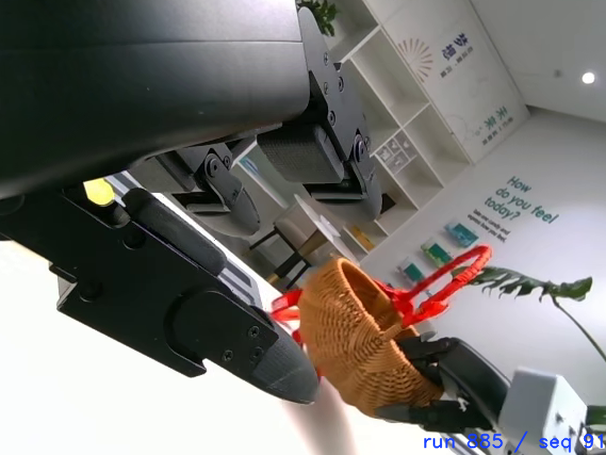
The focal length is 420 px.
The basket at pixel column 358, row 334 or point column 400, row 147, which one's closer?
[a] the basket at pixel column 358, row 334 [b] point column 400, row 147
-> a
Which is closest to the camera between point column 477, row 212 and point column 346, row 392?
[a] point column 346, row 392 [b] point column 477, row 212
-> a
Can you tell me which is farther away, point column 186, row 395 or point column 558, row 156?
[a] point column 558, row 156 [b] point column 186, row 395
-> a
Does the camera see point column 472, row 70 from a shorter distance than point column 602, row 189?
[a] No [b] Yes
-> a
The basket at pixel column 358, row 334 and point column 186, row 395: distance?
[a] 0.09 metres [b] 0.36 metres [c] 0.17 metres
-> c
